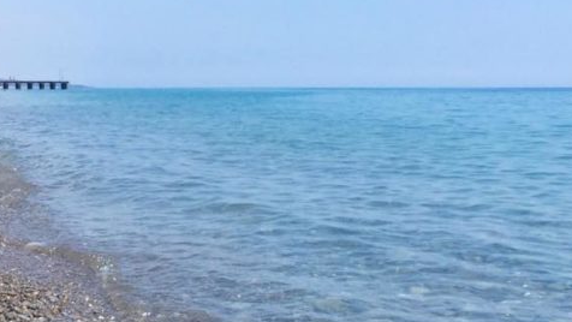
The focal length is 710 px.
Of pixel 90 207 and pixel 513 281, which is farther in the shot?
pixel 90 207

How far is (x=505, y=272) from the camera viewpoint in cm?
955

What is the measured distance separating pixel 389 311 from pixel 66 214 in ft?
26.2

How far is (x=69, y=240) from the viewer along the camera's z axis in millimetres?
11382

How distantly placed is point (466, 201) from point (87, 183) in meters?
9.31

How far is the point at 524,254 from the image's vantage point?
10.5 m

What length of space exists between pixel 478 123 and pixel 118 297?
40.9 metres

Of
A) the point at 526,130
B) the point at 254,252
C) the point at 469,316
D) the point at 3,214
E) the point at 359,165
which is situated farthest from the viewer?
the point at 526,130

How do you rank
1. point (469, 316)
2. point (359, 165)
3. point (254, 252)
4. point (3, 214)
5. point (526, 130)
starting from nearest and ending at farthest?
point (469, 316) → point (254, 252) → point (3, 214) → point (359, 165) → point (526, 130)

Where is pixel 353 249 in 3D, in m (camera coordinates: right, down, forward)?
(1.01, 1.33, 10.78)

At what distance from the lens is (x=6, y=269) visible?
29.7 feet

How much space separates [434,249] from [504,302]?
8.18 ft

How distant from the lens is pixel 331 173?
65.3 ft

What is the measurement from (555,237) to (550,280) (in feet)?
8.98

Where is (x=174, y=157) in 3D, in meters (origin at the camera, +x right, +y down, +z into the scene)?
(-3.79, -0.10, 24.21)

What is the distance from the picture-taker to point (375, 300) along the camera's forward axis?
27.2 feet

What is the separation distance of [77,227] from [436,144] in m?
19.8

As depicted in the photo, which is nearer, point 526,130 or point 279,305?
point 279,305

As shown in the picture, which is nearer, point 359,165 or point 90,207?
point 90,207

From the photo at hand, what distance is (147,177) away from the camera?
1906 centimetres

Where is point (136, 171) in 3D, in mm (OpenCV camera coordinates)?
(-4294, 293, 20330)

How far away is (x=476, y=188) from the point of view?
17.2 meters

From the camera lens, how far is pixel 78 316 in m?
7.45
